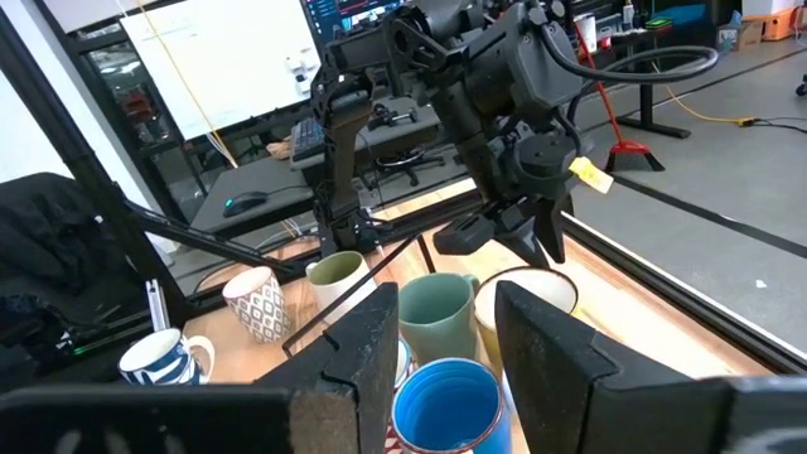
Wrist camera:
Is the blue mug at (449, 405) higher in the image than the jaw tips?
no
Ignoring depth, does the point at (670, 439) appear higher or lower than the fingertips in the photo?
lower
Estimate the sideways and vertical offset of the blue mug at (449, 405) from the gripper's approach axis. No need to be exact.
right 2 centimeters, down 21 centimeters
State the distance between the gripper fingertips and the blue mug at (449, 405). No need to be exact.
27 centimeters
